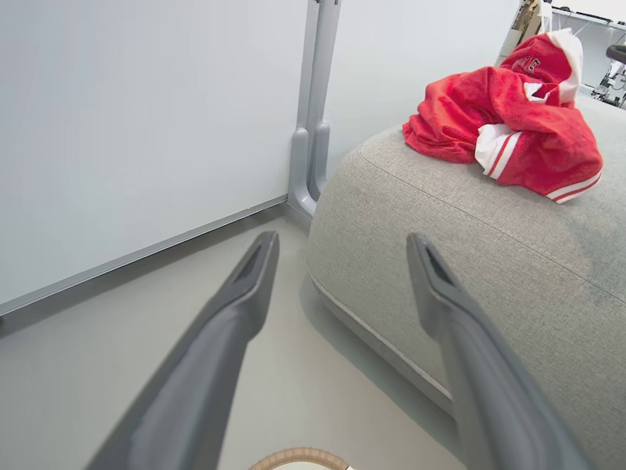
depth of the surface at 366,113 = 80.3 cm
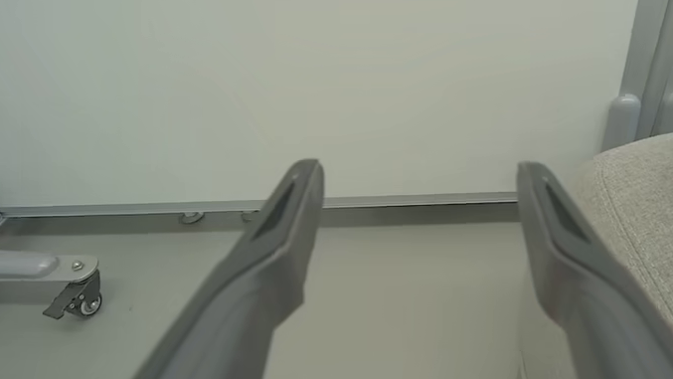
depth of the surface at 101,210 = 82.4 cm
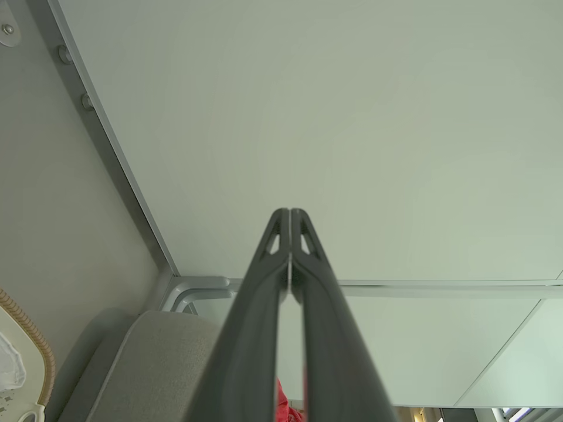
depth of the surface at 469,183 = 60.7 cm
